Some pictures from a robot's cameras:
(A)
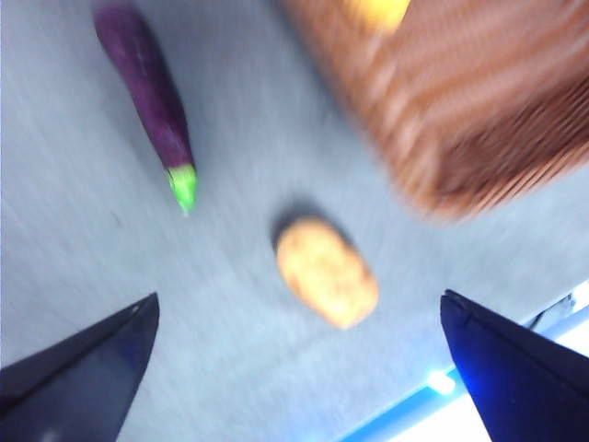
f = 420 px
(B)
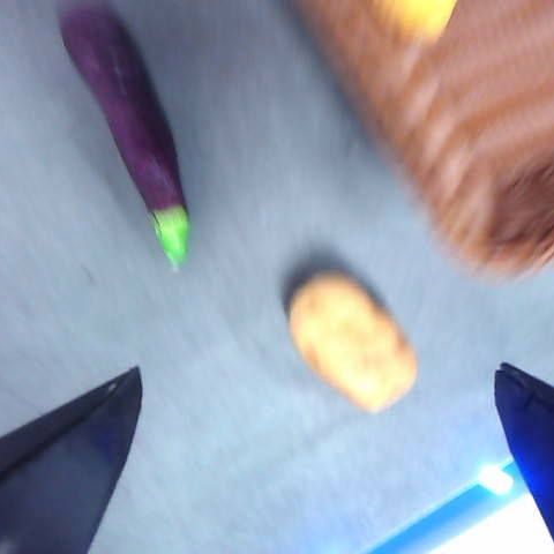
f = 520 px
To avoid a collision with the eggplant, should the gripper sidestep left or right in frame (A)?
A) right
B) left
A
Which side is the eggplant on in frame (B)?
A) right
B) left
B
